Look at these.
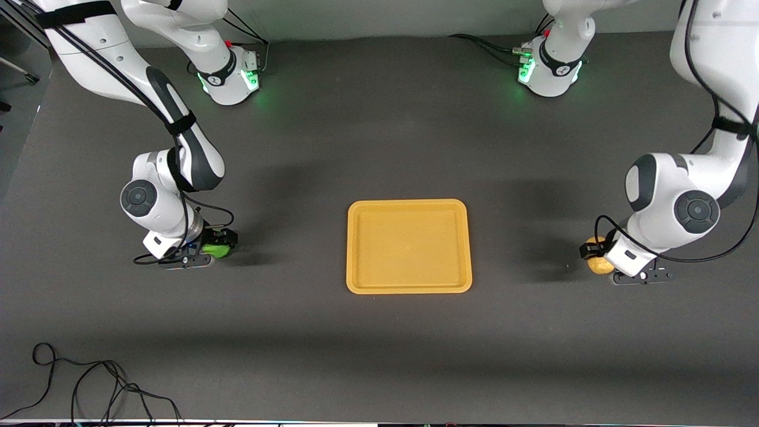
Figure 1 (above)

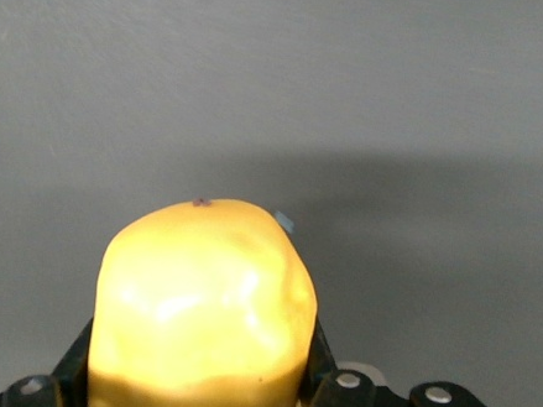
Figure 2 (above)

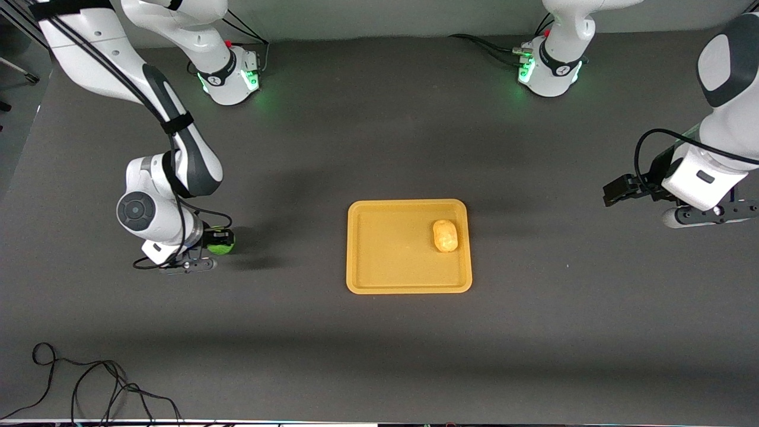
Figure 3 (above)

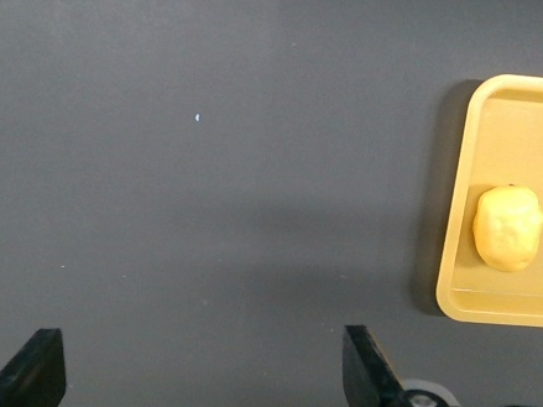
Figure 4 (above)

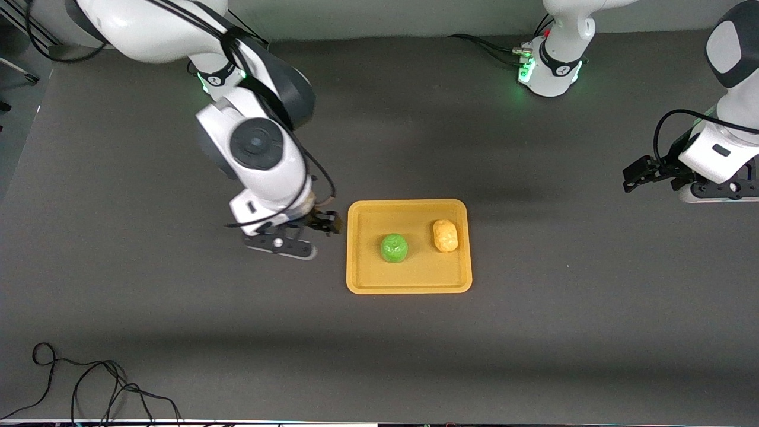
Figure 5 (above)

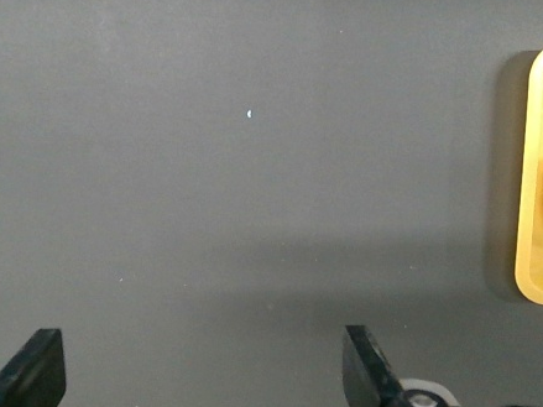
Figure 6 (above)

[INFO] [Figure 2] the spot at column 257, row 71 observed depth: 227 millimeters.
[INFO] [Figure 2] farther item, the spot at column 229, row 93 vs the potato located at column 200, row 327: The spot at column 229, row 93.
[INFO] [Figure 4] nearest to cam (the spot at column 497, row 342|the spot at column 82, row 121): The spot at column 82, row 121.
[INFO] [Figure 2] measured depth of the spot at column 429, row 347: 262 millimeters.
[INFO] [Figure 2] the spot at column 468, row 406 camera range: 108 millimeters.
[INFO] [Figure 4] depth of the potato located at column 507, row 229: 495 millimeters.
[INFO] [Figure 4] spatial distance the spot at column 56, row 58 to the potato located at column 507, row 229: 484 millimeters.
